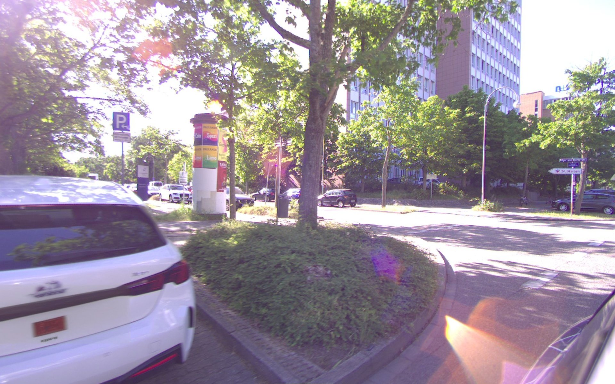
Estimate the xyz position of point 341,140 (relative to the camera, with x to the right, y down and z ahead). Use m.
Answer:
(3.78, -4.47, 31.19)

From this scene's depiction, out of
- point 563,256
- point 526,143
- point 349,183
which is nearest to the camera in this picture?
point 563,256

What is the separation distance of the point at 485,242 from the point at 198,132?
10510 millimetres

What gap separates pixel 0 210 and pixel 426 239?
8.82 meters

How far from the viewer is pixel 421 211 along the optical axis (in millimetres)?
20743

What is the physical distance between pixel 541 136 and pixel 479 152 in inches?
174

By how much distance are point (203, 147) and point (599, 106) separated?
2268 cm

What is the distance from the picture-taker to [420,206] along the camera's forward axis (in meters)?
23.7

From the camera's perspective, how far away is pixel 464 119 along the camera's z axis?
28.5m

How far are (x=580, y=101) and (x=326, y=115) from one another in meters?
20.5

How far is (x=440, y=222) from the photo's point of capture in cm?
1438

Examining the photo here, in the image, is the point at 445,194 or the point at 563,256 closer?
the point at 563,256

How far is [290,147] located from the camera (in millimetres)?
36217

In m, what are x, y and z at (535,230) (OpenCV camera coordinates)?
(8.58, 1.52, 11.75)

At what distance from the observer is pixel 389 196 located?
2843 centimetres

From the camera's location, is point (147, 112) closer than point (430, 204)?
Yes

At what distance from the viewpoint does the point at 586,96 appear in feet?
59.1

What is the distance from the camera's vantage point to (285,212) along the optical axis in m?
15.4

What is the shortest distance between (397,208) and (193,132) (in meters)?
14.2

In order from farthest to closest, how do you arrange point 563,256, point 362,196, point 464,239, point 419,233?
1. point 362,196
2. point 419,233
3. point 464,239
4. point 563,256

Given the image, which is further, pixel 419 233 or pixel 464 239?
pixel 419 233

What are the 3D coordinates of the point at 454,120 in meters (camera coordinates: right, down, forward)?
(12.52, -5.38, 26.36)

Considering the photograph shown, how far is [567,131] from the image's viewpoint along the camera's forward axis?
18629 mm
